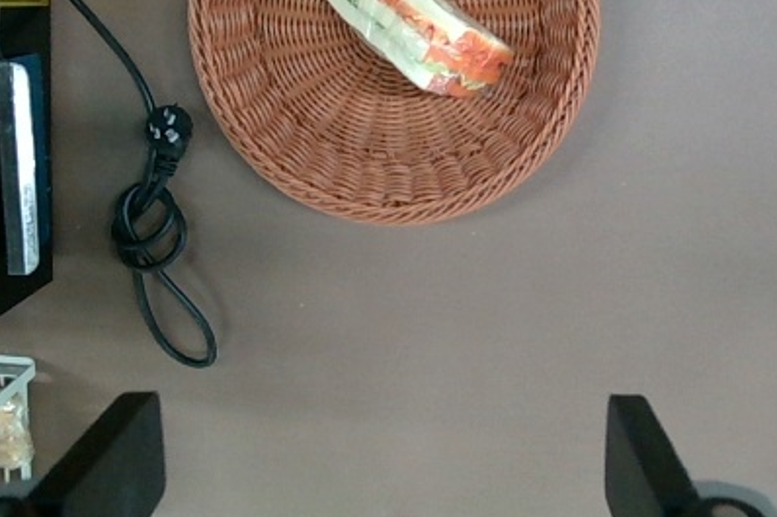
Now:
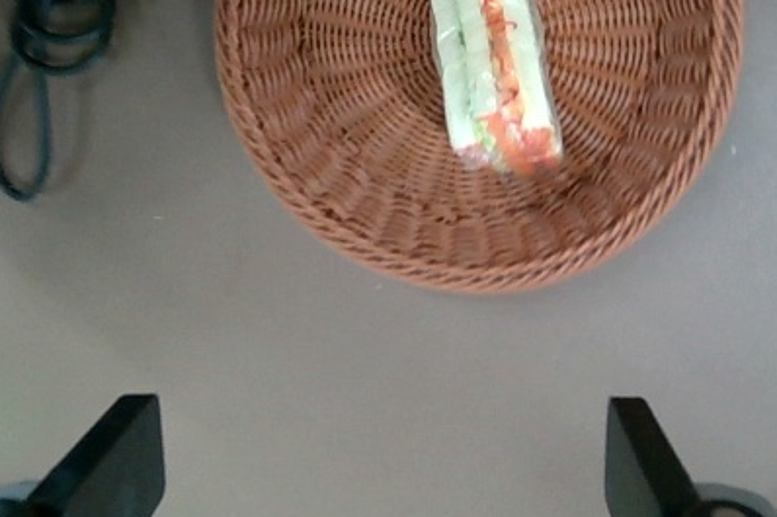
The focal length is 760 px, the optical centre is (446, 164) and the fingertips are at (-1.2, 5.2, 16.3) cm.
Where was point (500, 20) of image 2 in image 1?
out of view
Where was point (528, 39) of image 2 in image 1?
out of view
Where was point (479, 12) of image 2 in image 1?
[377, 1]
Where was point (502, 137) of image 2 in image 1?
[447, 59]
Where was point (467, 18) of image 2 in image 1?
[373, 11]
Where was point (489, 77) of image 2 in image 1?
[409, 31]
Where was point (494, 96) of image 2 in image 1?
[421, 39]
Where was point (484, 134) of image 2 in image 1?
[435, 66]
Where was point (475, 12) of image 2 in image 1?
[375, 3]
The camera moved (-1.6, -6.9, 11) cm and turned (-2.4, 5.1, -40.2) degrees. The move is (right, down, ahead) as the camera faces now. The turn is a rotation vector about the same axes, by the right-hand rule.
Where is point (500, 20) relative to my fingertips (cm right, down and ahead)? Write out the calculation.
Match in image 1: out of view, so can't triangulate
Estimated depth ~ 38.1 cm
Right of the camera = (x - centre x) * depth / focal length = (500 - 446) * 38.1 / 760 = 2.7 cm
Down from the camera = (y - centre y) * depth / focal length = (20 - 164) * 38.1 / 760 = -7.2 cm
Offset = (right, down, depth) - fingertips = (2.7, -7.2, 38.1) - (-1.2, 5.2, 16.3) = (3.9, -12.4, 21.8) cm
Between the fingers? no
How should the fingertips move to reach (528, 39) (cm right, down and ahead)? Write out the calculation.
Match in image 1: out of view, so can't triangulate
Estimated depth ~ 37.2 cm
Right of the camera = (x - centre x) * depth / focal length = (528 - 446) * 37.2 / 760 = 4.0 cm
Down from the camera = (y - centre y) * depth / focal length = (39 - 164) * 37.2 / 760 = -6.1 cm
Offset = (right, down, depth) - fingertips = (4.0, -6.1, 37.2) - (-1.2, 5.2, 16.3) = (5.2, -11.3, 20.9) cm
Between the fingers? no
